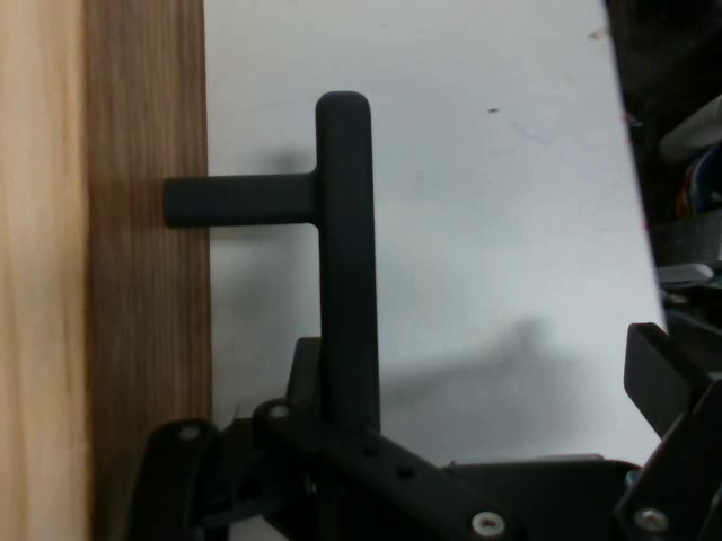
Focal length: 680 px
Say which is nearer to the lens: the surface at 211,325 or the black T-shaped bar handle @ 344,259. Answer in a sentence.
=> In the depth comparison of the surface at 211,325 and the black T-shaped bar handle @ 344,259, the closer one is the black T-shaped bar handle @ 344,259.
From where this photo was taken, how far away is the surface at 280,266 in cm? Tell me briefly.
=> The camera depth at the surface at 280,266 is 23.7 centimeters.
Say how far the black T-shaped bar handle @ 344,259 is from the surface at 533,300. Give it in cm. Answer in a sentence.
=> The segment joining the black T-shaped bar handle @ 344,259 and the surface at 533,300 has a length of 9.9 centimeters.
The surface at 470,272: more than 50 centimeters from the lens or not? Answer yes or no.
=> No
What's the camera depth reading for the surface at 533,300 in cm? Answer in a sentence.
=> The distance from the camera to the surface at 533,300 is 23.5 centimeters.
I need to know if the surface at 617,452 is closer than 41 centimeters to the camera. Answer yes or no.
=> Yes
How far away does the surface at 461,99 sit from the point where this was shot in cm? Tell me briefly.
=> The depth of the surface at 461,99 is 24.0 centimeters.
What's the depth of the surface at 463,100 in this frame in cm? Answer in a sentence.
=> From the look of it, the surface at 463,100 is 24.0 centimeters from the camera.
